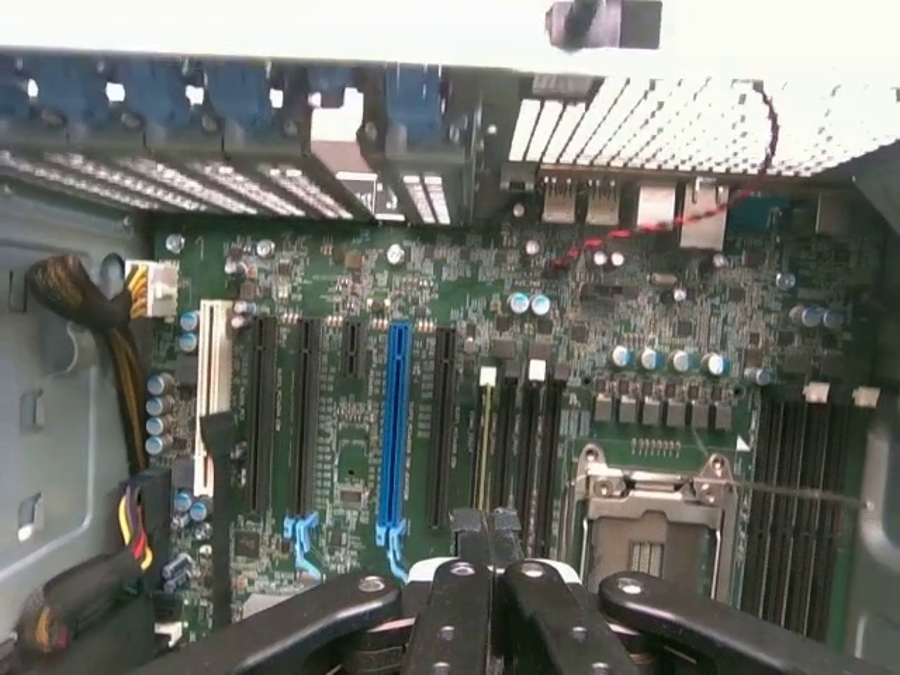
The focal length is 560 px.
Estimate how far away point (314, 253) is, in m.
0.25
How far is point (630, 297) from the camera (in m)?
0.24
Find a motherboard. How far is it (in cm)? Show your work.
Position in the image: (411, 376)
Endpoints: (149, 427), (763, 407)
Span in the image = sqrt((763 - 149)^2 + (427 - 407)^2) = 614 px
True span: about 27.5 cm
Depth = focal length * true span / span in the image = 560 * 27.5 / 614 = 25.1 cm
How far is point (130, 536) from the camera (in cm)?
21.7
